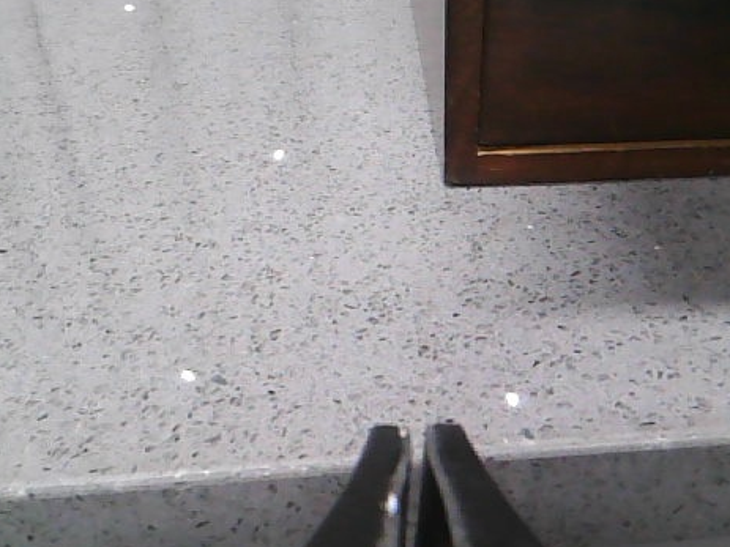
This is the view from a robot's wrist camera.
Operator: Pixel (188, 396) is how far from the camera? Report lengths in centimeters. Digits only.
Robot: 20.6
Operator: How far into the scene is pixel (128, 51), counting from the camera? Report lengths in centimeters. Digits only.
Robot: 42.7
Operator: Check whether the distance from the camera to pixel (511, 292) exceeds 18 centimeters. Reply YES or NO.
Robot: YES
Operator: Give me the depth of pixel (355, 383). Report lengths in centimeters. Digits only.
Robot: 20.6
